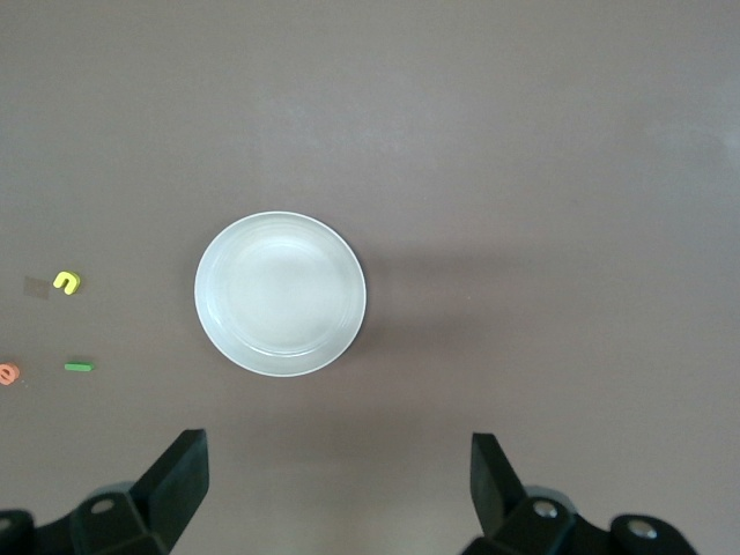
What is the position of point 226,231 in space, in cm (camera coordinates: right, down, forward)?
(-16.6, -5.4, 50.5)

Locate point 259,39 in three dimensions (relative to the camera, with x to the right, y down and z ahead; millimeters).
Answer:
(-125, -264, 489)

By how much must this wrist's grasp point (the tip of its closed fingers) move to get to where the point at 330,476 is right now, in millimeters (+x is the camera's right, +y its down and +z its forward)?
(-46, 202, 425)

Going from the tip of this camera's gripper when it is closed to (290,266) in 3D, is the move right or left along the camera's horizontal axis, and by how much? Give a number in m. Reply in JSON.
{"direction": "left", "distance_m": 0.087}

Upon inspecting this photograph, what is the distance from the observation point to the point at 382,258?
0.537 metres

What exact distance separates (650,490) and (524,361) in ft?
0.845

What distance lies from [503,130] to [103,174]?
46.4 cm

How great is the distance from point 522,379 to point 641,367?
0.153m

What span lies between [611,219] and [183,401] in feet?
1.888

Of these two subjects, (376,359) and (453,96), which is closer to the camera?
(453,96)

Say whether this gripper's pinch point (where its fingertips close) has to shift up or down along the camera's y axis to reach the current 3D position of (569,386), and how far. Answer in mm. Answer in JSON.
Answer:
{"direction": "down", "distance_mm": 78}

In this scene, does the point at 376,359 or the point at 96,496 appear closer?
the point at 96,496

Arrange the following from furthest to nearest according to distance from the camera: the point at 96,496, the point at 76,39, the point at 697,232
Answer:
the point at 697,232 > the point at 76,39 > the point at 96,496

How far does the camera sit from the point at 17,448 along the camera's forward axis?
22.81 inches

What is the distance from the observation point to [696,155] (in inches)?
20.39

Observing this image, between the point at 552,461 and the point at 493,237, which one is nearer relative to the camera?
the point at 493,237

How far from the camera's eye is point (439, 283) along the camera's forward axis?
54.3 centimetres

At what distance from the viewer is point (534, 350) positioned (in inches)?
22.05

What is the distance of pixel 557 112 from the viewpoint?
0.507m

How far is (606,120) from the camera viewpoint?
20.06 inches

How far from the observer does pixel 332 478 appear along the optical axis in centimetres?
59.0

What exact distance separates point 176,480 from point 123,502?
18mm

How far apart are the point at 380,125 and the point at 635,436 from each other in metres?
0.513

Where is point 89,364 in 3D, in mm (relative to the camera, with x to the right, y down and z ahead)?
(-356, 107, 557)

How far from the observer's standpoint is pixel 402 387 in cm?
56.7

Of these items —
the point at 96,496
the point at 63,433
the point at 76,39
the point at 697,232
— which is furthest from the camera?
the point at 63,433

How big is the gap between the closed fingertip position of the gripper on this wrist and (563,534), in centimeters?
8.6
